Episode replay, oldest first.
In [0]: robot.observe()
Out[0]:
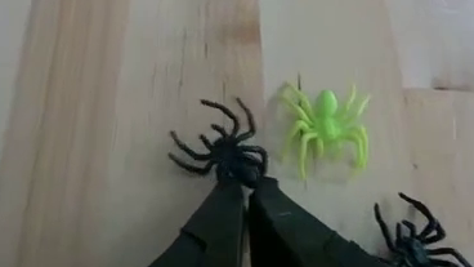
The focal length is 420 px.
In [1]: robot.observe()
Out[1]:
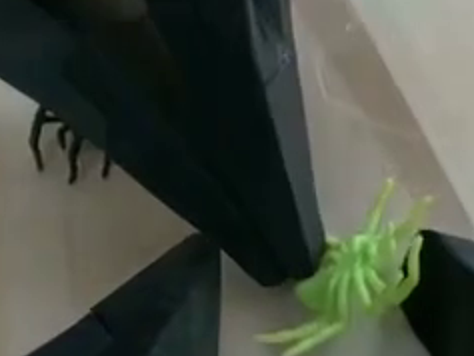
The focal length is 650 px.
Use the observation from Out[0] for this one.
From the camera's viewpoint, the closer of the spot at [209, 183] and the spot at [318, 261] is the spot at [318, 261].
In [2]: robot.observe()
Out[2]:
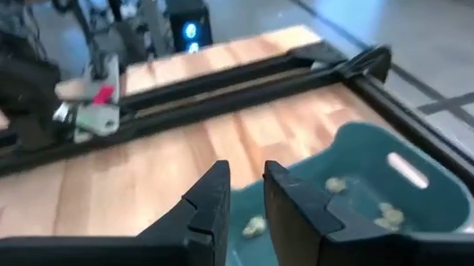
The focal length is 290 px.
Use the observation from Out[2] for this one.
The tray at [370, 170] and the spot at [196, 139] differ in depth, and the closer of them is the tray at [370, 170].
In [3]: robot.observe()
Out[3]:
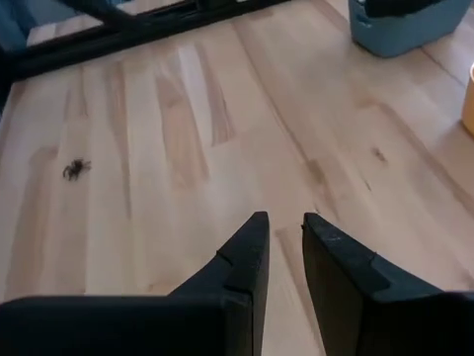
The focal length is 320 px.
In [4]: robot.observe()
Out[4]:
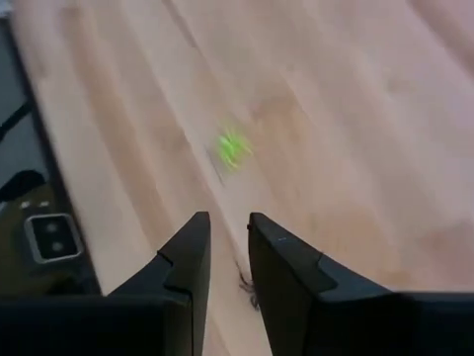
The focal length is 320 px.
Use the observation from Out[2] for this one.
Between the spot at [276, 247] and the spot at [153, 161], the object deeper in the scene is the spot at [153, 161].
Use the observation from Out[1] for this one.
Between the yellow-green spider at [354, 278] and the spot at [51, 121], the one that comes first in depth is the yellow-green spider at [354, 278].
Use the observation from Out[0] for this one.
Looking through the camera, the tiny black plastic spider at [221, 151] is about 12 cm away.
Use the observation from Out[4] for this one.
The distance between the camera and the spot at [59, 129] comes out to 32 cm.
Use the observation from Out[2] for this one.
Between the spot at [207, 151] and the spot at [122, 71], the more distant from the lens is the spot at [122, 71].
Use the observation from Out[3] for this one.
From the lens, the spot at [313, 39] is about 46 cm away.
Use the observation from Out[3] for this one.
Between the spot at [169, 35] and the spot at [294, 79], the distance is 26 cm.
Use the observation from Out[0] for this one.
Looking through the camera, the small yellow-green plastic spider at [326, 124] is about 12 cm away.
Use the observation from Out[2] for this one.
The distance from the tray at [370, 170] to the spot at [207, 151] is 16 cm.
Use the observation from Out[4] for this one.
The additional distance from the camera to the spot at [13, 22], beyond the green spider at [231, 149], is 12 cm.
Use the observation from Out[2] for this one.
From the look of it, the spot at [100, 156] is 32 cm from the camera.
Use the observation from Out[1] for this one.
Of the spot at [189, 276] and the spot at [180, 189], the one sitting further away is the spot at [180, 189].
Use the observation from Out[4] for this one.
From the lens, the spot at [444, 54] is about 20 cm away.
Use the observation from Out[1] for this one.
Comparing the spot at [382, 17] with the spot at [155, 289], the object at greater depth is the spot at [382, 17].
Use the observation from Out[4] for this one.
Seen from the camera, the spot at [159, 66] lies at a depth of 28 cm.
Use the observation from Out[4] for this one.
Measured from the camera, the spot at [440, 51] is 20 cm away.
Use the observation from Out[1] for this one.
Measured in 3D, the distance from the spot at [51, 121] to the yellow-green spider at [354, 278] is 7 cm.
